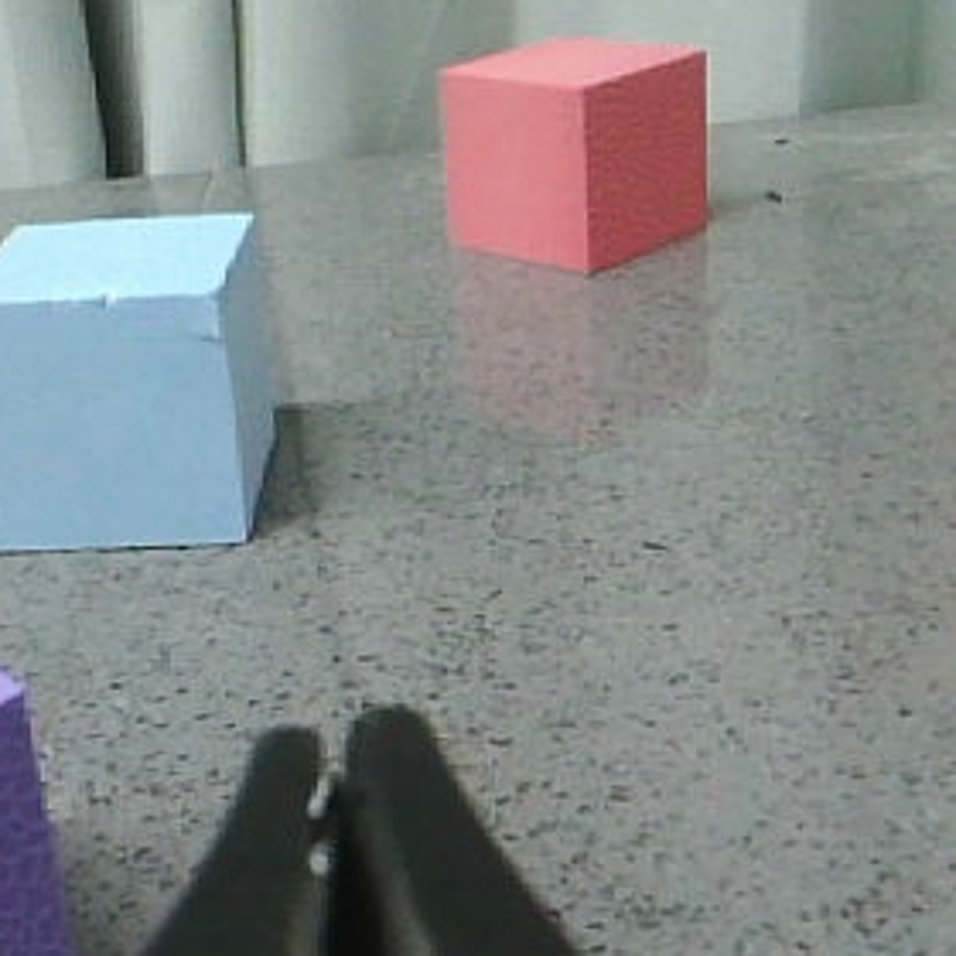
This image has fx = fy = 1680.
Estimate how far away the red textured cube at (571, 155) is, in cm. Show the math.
Physical span ≈ 8.3 cm
Opposite edges: (448, 155), (705, 155)
Span in the image = 705 − 448 = 257 px
Depth = focal length × physical span ÷ span in the image = 1680 × 8.3 ÷ 257 = 54.3 cm
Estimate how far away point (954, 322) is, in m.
0.467
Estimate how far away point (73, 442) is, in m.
0.376
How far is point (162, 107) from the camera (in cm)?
69.7
